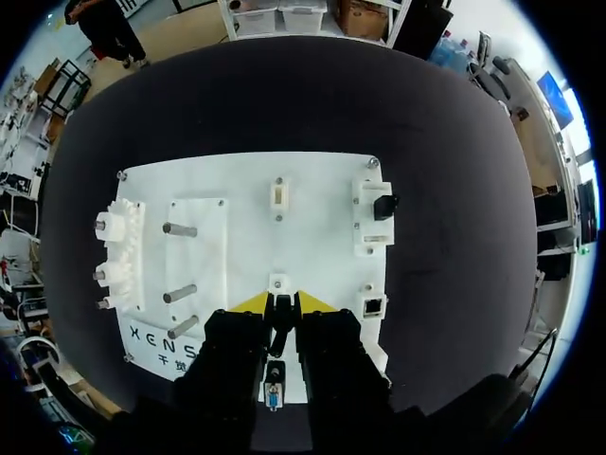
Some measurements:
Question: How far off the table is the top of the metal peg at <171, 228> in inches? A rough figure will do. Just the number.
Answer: 2

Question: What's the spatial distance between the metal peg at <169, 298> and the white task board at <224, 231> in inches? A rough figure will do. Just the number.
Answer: 3

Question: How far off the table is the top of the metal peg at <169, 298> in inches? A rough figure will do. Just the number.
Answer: 2

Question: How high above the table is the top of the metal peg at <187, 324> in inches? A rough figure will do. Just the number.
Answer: 2

